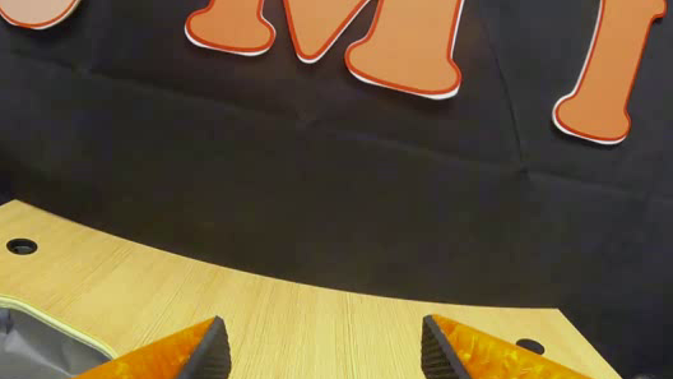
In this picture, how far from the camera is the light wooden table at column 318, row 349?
~0.522 m
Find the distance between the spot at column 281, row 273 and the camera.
~0.656 m
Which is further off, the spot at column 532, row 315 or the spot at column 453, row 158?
The spot at column 532, row 315
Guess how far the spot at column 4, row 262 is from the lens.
~0.466 m
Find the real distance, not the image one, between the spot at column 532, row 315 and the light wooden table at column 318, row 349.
~0.424 m
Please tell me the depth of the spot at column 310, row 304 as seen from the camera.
~0.619 m
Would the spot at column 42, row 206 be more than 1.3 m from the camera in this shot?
No
